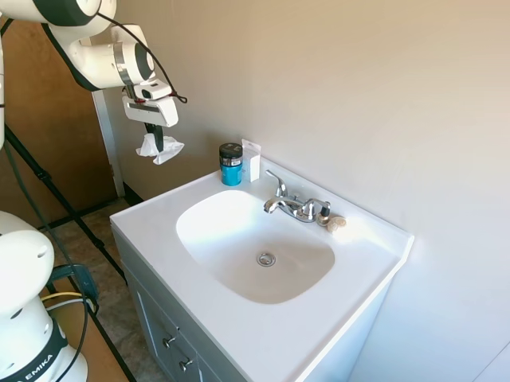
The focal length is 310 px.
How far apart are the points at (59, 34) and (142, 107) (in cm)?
33.4
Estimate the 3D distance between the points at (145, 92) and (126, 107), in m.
0.15
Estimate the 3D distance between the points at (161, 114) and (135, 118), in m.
0.13
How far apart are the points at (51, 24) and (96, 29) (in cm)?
7.5
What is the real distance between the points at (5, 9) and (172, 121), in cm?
50.2
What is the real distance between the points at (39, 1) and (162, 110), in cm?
48.6
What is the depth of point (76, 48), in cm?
62.7
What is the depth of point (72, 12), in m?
0.35
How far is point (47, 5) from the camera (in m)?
0.34
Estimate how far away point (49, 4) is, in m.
0.34
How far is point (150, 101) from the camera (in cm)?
82.6
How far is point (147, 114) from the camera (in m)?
0.88
